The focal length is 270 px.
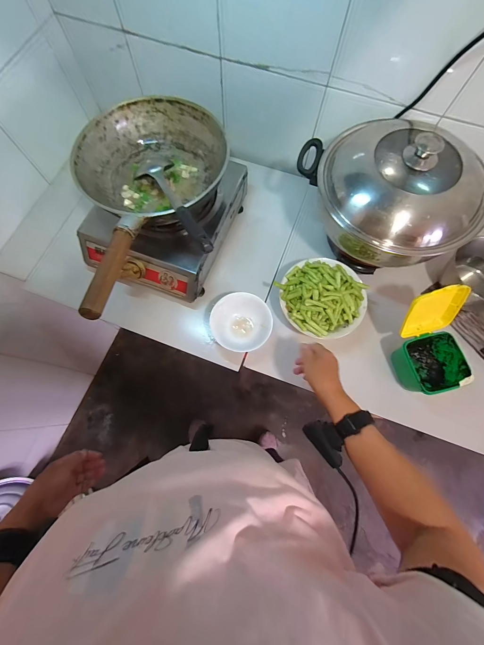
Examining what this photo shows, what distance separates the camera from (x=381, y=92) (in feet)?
1.843

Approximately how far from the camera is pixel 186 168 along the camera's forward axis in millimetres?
610

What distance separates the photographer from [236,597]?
17.6 centimetres

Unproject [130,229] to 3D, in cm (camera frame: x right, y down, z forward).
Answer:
(-18.9, -15.7, 46.3)

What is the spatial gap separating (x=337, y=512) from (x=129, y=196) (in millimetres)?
1320

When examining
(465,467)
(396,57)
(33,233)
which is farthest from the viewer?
(465,467)

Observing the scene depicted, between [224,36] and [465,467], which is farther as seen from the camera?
[465,467]

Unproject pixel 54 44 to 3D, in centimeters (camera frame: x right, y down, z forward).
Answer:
(-43.4, -64.5, 63.3)

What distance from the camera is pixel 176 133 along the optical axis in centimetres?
61.7

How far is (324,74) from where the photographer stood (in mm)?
565

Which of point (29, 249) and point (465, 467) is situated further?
point (465, 467)

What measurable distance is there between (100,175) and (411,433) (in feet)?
4.812

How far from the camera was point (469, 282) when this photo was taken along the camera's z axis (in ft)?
2.175

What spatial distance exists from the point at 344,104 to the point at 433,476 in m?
1.490

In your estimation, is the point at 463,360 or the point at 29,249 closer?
the point at 463,360

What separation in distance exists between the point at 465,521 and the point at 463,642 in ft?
4.783

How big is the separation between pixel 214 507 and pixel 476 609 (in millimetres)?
204

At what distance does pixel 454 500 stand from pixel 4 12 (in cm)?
207.1

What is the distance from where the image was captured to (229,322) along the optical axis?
0.631 m

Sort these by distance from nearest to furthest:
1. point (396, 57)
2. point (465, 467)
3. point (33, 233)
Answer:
point (396, 57), point (33, 233), point (465, 467)

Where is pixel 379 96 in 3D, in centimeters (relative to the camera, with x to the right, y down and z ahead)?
(28.8, -47.1, 57.0)

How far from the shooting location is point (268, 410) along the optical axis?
1251mm

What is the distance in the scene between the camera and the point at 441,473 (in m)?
1.231
